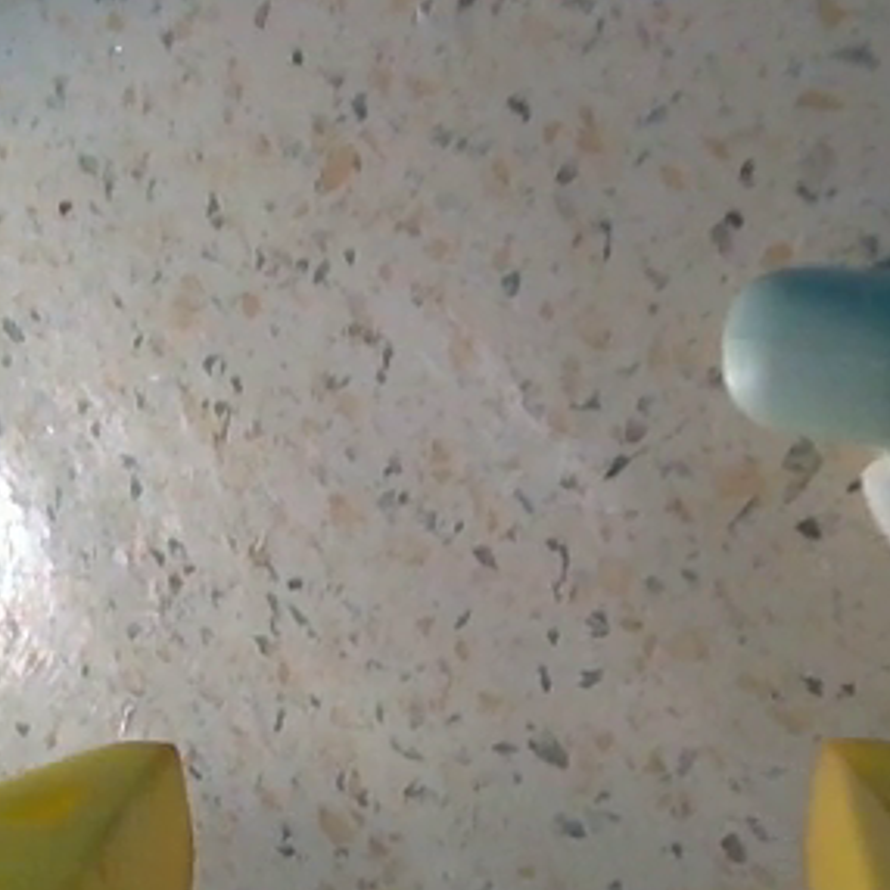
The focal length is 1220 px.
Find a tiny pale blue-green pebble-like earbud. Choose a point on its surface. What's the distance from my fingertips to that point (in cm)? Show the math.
Where the fingertips would meet: at (495, 804), depth ~ 9.3 cm
Tiny pale blue-green pebble-like earbud: at (879, 356), depth ~ 9.5 cm
Ahead = object depth - fingertip depth = 9.5 - 9.3 = 0.2 cm
Right of the fingertips ~ 3.0 cm
Down from the fingertips ~ -3.4 cm
Distance = sqrt(ahead**2 + right**2 + down**2) = sqrt(0.2**2 + 3.0**2 + (-3.4)**2) = 4.5 cm
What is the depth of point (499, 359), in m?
0.123
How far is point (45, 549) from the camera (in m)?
0.165
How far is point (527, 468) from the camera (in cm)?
12.3
